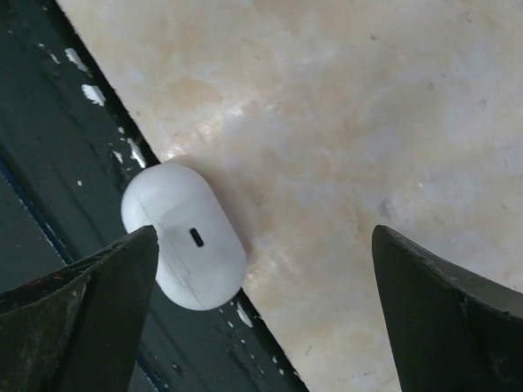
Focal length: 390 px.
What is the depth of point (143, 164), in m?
0.177
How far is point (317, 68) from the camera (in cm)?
16.2
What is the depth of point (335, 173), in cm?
17.1
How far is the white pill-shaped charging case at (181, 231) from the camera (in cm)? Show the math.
True span ≈ 6.6 cm
Edges: (146, 170), (223, 303)
Apparent span = √((223 − 146)² + (303 − 170)²) = 154 px
Distance = focal length × true span ÷ apparent span = 390 × 6.6 ÷ 154 = 16.7 cm
